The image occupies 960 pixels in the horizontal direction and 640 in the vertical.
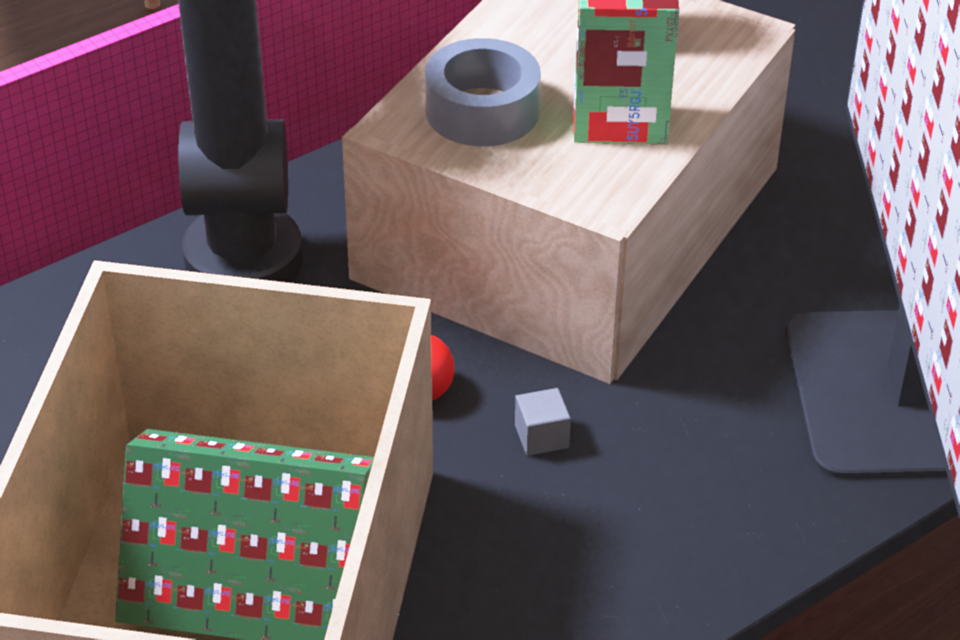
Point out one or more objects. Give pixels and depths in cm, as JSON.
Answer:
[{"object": "box", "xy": [624, 70], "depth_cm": 190.3}]

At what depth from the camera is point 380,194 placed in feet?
6.527

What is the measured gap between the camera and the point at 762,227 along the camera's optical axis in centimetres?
215.7

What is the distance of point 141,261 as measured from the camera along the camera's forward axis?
2.112 m

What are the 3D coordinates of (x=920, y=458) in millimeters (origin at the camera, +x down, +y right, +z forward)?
(130, 413, 1900)

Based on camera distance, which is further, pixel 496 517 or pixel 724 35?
pixel 724 35

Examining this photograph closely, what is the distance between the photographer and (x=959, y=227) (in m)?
1.678

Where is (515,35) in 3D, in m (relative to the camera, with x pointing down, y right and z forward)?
(-0.294, 0.037, 2.094)

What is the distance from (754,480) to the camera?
189.2cm

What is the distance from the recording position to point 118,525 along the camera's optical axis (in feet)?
6.049

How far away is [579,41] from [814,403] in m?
0.415

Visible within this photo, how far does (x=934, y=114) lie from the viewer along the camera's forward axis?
175.0cm

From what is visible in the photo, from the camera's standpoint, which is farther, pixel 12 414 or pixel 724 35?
pixel 724 35

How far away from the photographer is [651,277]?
6.460 feet

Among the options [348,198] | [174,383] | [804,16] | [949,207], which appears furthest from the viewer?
[804,16]

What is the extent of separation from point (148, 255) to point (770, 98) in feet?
2.195

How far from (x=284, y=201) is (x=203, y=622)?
0.471 meters

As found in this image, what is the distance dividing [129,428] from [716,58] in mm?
697
